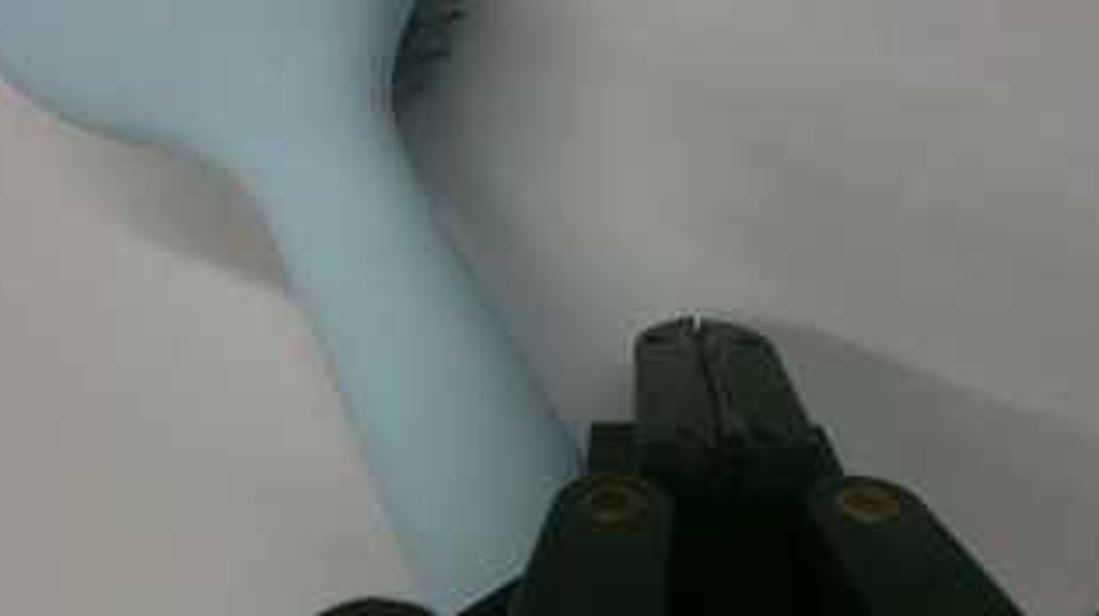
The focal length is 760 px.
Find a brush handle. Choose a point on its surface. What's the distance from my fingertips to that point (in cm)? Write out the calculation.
Where the fingertips would meet: pixel (692, 379), depth ≈ 11.2 cm
Brush handle: pixel (460, 432), depth ≈ 7.8 cm
Forward = object depth − fingertip depth = 7.8 − 11.2 = -3.4 cm
Right of the fingertips ≈ -2.6 cm
Down from the fingertips ≈ 0.3 cm
Total distance = √(forward² + right² + down²) = √((-3.4)² + (-2.6)² + 0.3²) = 4.3 cm
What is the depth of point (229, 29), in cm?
9.4
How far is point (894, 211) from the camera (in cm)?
11.0
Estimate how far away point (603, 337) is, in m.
0.116
